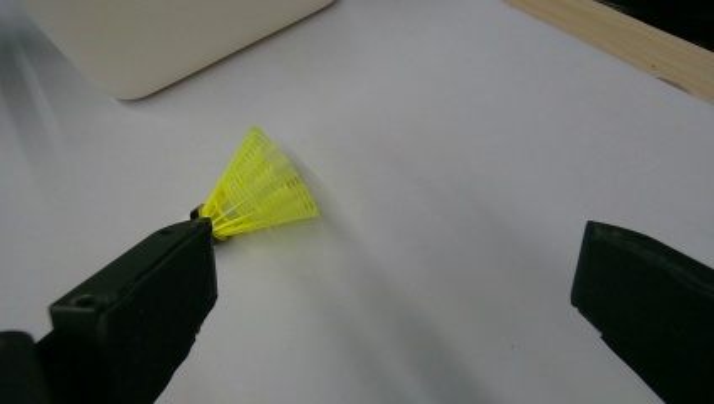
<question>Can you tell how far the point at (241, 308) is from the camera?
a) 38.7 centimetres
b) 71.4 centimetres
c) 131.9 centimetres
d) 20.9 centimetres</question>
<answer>d) 20.9 centimetres</answer>
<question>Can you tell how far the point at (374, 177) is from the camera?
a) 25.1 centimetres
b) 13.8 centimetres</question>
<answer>a) 25.1 centimetres</answer>
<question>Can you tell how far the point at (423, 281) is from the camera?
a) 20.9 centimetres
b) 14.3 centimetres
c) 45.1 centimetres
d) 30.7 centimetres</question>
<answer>a) 20.9 centimetres</answer>
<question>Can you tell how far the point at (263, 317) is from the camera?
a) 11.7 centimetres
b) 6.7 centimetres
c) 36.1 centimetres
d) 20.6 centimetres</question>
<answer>d) 20.6 centimetres</answer>
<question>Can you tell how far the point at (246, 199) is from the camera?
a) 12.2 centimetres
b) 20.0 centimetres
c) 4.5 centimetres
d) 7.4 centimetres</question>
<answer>b) 20.0 centimetres</answer>
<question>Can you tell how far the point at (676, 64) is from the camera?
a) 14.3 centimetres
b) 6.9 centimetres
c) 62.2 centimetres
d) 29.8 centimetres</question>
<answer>d) 29.8 centimetres</answer>
